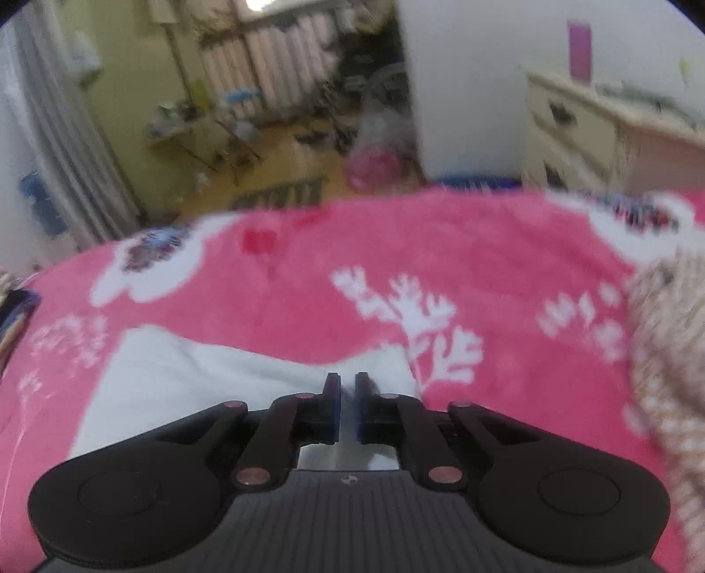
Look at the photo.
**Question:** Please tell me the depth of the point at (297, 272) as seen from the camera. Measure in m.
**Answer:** 0.266 meters, roughly.

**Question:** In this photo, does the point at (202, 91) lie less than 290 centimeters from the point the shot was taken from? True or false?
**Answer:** true

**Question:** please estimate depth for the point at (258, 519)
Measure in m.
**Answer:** Looks like 0.041 meters.

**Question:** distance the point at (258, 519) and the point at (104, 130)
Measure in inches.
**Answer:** ~75.7 inches

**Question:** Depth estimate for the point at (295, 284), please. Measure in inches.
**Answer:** About 10.1 inches.

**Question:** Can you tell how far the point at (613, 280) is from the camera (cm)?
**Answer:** About 18.9 centimeters.

